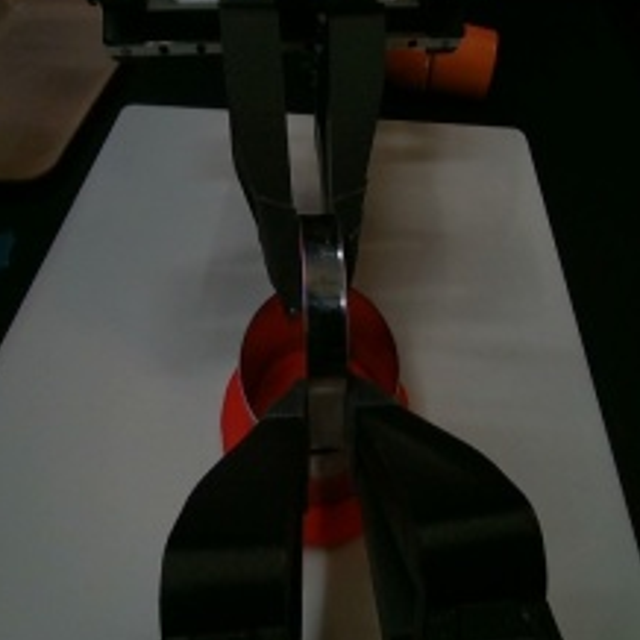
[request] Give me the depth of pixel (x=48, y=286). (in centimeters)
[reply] 20.1 cm.
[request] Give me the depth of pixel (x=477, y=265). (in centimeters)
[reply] 21.0 cm.
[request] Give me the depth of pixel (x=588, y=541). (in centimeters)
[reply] 15.2 cm.
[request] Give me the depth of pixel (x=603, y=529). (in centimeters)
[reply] 15.4 cm.
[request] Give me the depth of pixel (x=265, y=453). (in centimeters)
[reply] 10.1 cm.
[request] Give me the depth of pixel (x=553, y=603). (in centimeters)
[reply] 14.2 cm.
